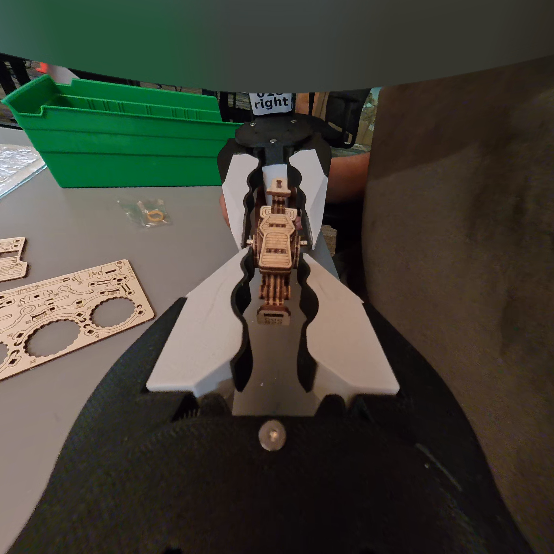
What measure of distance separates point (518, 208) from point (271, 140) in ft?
0.601

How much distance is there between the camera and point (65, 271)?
23.0 cm

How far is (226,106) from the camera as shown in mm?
2214

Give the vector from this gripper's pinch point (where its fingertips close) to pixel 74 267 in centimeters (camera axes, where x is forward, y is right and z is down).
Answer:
(8.3, -20.5, 0.5)

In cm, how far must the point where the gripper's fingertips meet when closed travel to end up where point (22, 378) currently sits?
19.4

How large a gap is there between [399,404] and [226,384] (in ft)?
0.155

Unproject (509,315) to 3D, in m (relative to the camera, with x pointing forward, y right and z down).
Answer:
(0.130, 0.130, 0.022)

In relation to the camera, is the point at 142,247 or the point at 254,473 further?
the point at 142,247

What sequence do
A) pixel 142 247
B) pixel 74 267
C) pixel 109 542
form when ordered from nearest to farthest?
pixel 109 542, pixel 74 267, pixel 142 247

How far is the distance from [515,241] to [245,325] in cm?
16.0

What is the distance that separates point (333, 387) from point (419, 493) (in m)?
0.027

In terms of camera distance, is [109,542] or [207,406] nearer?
[109,542]

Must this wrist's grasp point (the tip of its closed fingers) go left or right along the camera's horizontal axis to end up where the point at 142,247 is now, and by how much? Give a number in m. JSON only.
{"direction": "left", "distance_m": 0.158}

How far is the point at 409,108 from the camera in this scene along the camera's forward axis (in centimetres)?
20.2

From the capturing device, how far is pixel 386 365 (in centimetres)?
6.9

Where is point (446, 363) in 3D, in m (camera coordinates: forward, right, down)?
(0.145, 0.106, 0.054)

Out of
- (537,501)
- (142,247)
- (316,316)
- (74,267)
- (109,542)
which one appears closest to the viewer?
(109,542)

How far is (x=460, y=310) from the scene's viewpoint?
0.487 feet

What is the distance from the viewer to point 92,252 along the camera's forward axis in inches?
10.04

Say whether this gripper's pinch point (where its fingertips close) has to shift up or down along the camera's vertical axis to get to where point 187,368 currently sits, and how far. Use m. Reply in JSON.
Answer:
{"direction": "down", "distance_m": 0.041}

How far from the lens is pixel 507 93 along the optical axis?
0.146m

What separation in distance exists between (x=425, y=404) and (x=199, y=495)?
56mm

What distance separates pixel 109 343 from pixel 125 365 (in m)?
0.150

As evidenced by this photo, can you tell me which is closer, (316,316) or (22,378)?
(316,316)

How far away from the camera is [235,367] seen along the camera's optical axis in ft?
0.227

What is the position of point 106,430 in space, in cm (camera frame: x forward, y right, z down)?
(5.4, -4.0, 3.6)

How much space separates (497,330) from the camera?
0.437 feet
